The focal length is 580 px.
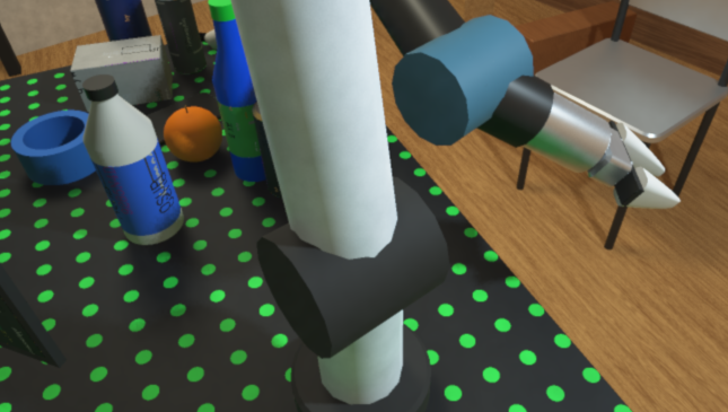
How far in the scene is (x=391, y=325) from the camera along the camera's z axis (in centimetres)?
43.1

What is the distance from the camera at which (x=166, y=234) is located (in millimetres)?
682

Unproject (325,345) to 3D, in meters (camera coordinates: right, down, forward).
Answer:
(-0.025, 0.092, 0.382)

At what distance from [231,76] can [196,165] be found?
0.177 m

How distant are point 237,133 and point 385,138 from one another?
39.5 cm

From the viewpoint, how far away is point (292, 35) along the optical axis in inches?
11.27

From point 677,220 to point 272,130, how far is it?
6.445 ft

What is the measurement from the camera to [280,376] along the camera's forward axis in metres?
0.548

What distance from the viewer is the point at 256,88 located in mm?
324

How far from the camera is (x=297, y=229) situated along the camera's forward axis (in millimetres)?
372

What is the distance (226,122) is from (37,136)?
292 millimetres

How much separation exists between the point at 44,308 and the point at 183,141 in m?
0.251

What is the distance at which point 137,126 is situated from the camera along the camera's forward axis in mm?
599

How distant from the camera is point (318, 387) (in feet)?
1.638

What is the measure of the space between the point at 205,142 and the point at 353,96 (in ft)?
1.594

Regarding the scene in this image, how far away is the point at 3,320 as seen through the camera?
44.3 centimetres

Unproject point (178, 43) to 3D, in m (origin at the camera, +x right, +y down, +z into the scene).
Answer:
(-0.294, -0.258, 0.924)

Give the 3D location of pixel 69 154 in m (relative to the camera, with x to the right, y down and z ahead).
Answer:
(-0.376, -0.066, 0.748)
